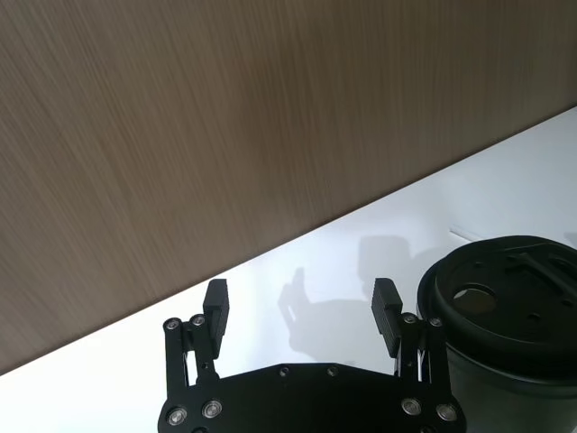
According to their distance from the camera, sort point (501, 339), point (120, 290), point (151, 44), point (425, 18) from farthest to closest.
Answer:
point (425, 18) → point (120, 290) → point (151, 44) → point (501, 339)

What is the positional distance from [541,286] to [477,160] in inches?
15.59

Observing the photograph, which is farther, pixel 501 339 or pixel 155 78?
pixel 155 78

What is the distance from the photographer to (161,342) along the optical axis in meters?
0.331

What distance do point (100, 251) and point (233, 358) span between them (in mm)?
165

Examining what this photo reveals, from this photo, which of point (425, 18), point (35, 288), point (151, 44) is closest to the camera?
point (151, 44)

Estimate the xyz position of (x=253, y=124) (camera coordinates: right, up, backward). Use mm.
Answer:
(-34, 95, -360)

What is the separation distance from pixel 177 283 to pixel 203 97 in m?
0.198

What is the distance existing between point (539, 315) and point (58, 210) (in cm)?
34.9

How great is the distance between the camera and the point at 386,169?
46.5cm

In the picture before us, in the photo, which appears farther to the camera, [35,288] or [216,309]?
[35,288]

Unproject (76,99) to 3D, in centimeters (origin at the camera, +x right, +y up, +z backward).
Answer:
(-17.0, 9.5, -28.2)

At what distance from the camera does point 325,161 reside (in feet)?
1.369

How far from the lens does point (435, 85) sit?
0.446 meters

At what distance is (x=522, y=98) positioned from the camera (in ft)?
1.755

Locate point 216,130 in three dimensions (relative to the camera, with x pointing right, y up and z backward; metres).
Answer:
(-0.069, 0.085, -0.345)

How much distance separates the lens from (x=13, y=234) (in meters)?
0.299

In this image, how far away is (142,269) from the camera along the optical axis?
365mm

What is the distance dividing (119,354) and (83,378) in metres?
0.033

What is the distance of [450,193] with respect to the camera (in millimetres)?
444

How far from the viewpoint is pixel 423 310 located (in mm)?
168

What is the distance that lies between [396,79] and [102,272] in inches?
15.17
